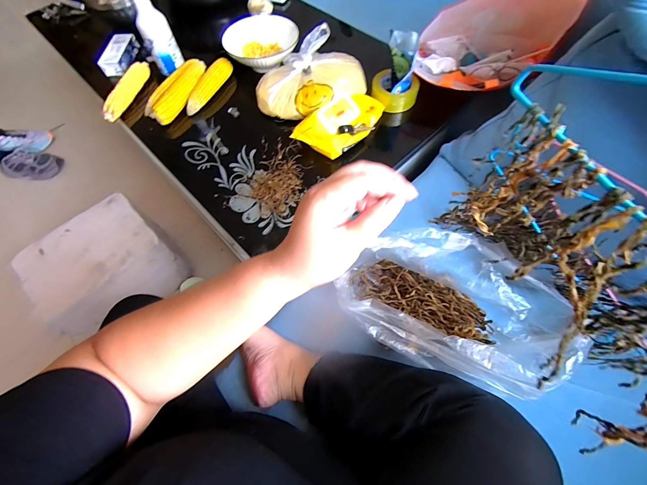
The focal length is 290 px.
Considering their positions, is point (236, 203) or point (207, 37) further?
point (207, 37)

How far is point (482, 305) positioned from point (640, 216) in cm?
35.1

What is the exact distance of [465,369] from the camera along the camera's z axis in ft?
1.37

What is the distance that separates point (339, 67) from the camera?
668 millimetres

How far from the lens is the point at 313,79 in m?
0.67

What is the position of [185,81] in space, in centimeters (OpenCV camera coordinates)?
(-33.8, -39.2, 71.9)

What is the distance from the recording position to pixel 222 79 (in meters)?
0.76

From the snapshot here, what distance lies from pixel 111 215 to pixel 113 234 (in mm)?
67

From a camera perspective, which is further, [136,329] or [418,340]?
[418,340]

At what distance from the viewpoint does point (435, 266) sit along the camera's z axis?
1.618ft

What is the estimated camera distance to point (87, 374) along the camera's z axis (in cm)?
23.9

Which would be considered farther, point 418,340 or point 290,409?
point 290,409

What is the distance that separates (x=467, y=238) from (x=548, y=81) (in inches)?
14.78

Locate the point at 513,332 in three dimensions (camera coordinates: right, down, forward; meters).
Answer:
(0.301, 0.143, 0.467)

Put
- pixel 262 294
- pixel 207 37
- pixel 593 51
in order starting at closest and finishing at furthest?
pixel 262 294 → pixel 593 51 → pixel 207 37

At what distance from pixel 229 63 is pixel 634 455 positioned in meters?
1.06

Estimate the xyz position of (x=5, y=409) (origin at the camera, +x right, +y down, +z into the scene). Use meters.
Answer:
(-0.228, 0.119, 0.211)

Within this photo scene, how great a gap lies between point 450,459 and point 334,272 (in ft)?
0.92

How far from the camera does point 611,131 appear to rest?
509 millimetres

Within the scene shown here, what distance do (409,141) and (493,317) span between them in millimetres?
522

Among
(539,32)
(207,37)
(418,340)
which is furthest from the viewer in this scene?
(207,37)

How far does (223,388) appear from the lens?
52.4 cm

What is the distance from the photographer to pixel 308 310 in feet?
1.80
